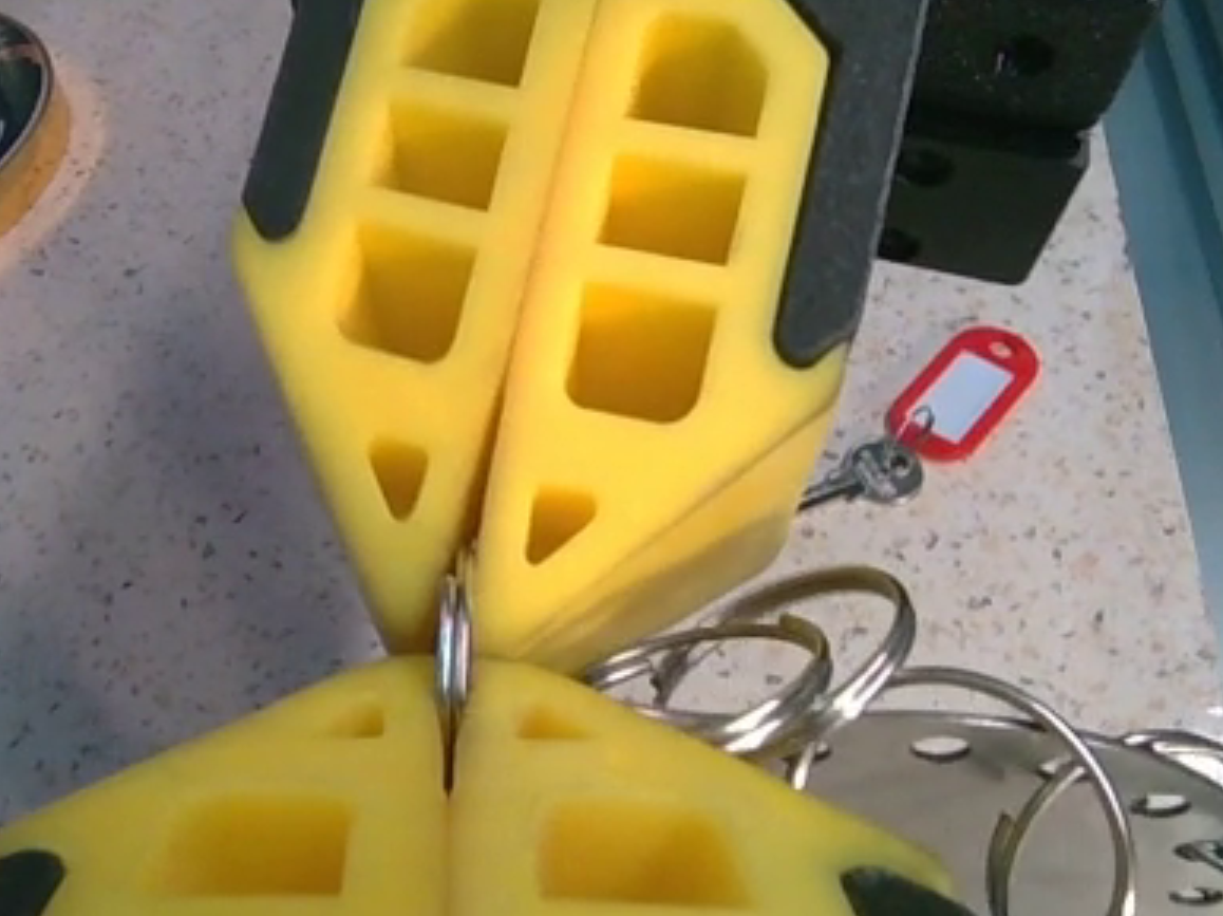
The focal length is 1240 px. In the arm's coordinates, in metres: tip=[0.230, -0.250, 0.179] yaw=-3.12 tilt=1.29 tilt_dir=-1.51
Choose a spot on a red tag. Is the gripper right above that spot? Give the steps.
Red tag: at (958, 400)
Going straight down, the gripper lands: below the image
Offset right in the image ≈ 0.105 m
Offset up in the image ≈ 0.161 m
Image right, in the arm's axes = (cos(yaw), sin(yaw)) = (cos(-3.12), sin(-3.12)) = (-1.000, -0.022)
Image up, in the arm's axes = (-sin(yaw), cos(yaw)) = (0.022, -1.000)
Move = offset right × image right + offset up × image up = 0.105 × (-1.000, -0.022) + 0.161 × (0.022, -1.000) = (-0.101, -0.163) m
Target = tip + move = (0.230, -0.250) + (-0.101, -0.163) = (0.129, -0.413) m
Length of the move = √((-0.101)² + (-0.163)²) = 0.192 m
Lined up (within 0.02 m)? 0.192 ≥ 0.02, so no
